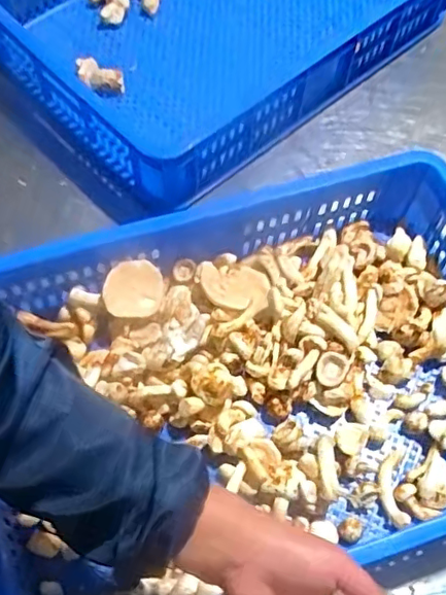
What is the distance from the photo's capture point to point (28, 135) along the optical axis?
0.875 meters

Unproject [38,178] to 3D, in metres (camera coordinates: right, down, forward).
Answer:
(-0.241, -0.143, 0.823)

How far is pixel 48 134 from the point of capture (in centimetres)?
87.5

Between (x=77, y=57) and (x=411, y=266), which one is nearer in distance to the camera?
(x=411, y=266)

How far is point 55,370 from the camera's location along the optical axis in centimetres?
39.3

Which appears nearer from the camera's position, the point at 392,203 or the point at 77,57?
the point at 392,203

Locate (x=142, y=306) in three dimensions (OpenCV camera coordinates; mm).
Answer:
(-90, 17, 670)

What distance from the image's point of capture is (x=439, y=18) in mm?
1034

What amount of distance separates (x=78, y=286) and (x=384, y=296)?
352 mm

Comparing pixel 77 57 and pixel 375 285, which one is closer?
pixel 375 285

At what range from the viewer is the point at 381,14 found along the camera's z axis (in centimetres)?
88.8

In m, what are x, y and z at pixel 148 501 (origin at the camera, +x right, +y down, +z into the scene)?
(-0.048, 0.134, 0.361)

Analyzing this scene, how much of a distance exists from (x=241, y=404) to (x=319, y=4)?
66.9 centimetres

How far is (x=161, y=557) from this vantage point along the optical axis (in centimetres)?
36.6

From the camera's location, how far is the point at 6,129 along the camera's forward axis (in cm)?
86.7

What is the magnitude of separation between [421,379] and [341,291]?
140mm

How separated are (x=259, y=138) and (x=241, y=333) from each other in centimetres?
31.3

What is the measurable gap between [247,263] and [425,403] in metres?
0.264

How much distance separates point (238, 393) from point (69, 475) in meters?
0.296

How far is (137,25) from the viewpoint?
38.92 inches

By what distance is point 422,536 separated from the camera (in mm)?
491
